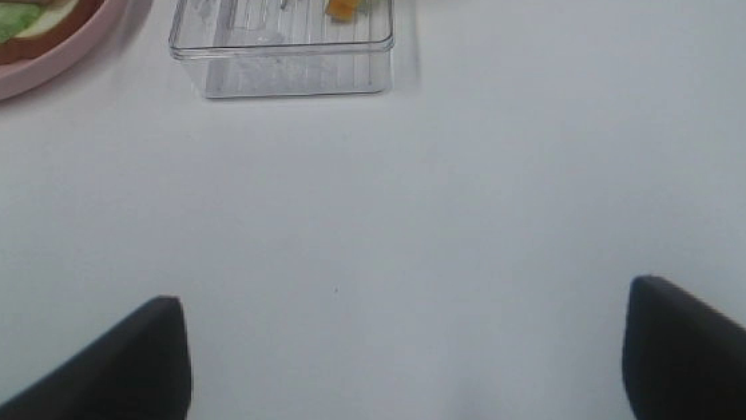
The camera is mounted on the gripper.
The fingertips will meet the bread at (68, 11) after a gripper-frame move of 8 inches to the left, 0 inches up and 14 inches forward.
